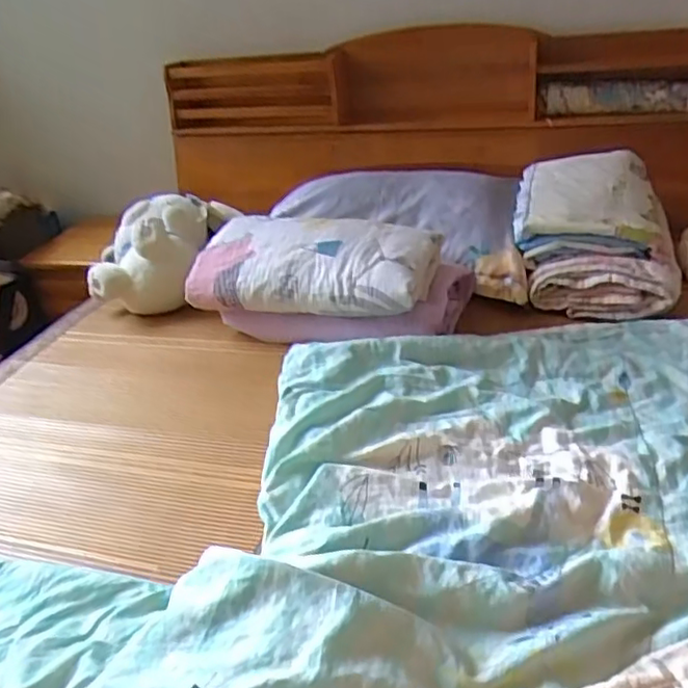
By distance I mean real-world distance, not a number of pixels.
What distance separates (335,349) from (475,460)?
1.062 feet

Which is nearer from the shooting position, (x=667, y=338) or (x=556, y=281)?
(x=667, y=338)

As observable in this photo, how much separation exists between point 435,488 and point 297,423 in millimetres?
222

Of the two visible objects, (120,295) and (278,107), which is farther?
(278,107)

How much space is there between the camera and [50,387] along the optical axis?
122.9 centimetres

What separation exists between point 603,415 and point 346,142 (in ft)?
3.202

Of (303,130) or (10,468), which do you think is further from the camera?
(303,130)

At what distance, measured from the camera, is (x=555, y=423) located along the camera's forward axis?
0.967 m

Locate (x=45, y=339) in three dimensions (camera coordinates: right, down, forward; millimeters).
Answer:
(-635, -10, 1390)

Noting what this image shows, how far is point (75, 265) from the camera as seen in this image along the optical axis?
1849 mm

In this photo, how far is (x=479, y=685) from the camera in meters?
0.632

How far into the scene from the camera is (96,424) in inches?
44.30

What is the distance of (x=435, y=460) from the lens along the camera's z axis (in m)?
0.921

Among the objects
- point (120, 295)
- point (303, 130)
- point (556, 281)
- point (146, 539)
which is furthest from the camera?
point (303, 130)

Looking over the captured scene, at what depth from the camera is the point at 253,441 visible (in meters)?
1.044

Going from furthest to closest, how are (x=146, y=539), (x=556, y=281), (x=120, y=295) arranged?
(x=120, y=295), (x=556, y=281), (x=146, y=539)

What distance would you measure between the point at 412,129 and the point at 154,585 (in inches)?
49.28

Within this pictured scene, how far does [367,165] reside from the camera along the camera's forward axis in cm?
164.6

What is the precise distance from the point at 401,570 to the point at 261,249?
69.8 cm

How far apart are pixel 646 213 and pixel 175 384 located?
96.9 cm

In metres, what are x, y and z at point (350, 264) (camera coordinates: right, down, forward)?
(0.012, -0.140, 1.147)

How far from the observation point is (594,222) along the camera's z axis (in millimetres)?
1230

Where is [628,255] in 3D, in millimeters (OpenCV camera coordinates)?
(526, -164, 1209)
